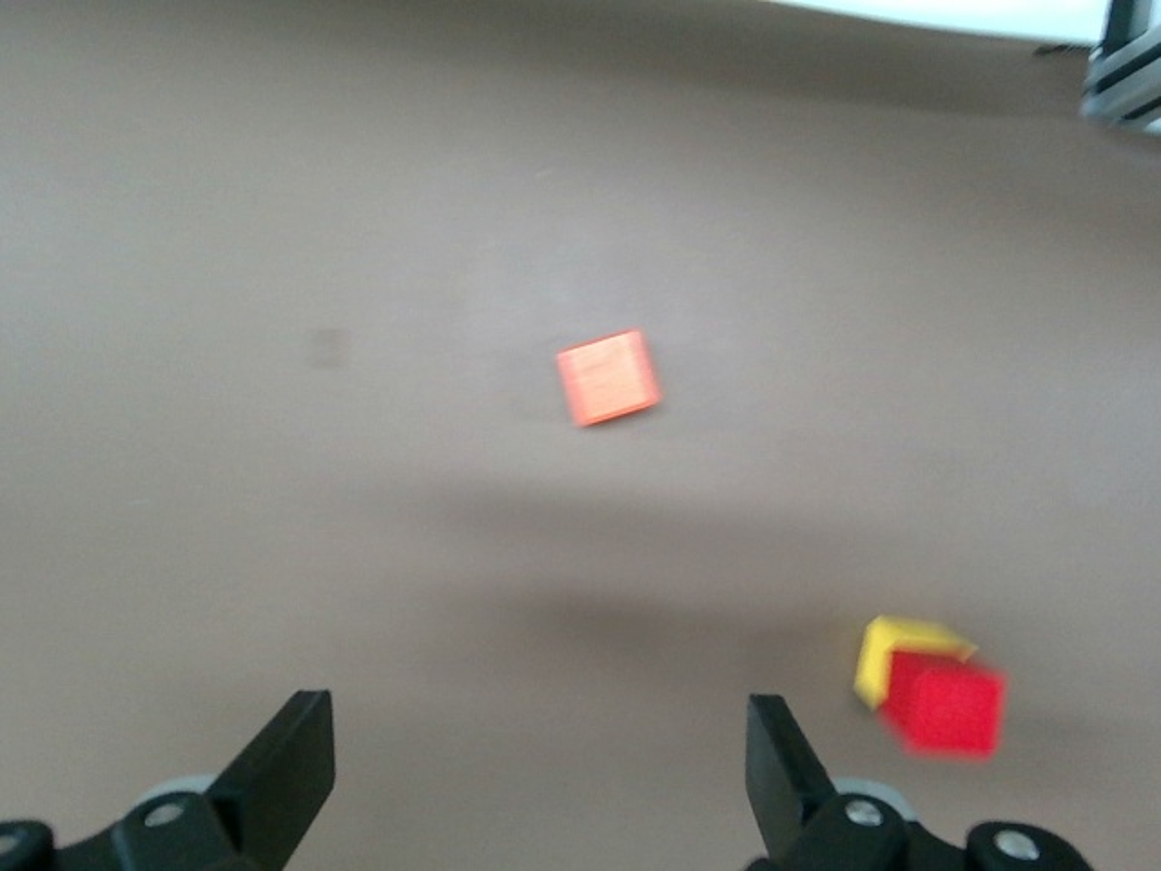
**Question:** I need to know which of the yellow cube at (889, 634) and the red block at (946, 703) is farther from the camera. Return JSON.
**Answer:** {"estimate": "yellow cube"}

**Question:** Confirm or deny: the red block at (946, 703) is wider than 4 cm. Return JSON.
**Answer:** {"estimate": true}

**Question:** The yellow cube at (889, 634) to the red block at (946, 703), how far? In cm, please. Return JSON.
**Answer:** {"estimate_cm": 8}

